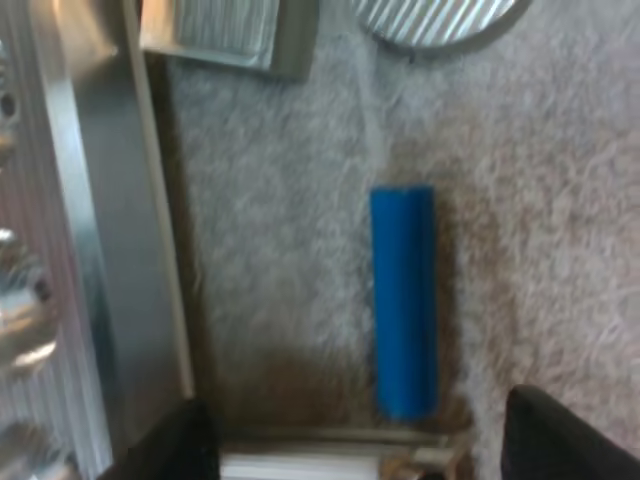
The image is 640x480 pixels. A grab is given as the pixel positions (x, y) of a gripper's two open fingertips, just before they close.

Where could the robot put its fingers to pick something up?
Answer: [[346, 295], [474, 300]]

